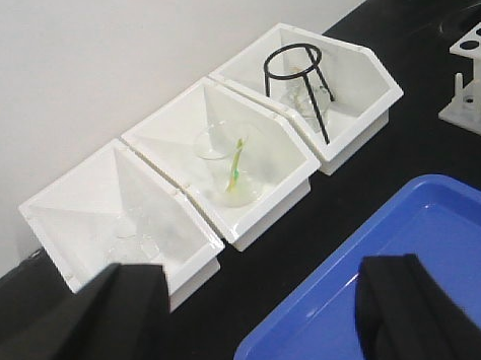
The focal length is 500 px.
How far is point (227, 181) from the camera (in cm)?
69.9
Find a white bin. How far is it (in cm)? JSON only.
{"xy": [109, 210], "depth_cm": 71.9}
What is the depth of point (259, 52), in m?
0.784
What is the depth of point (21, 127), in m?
0.675
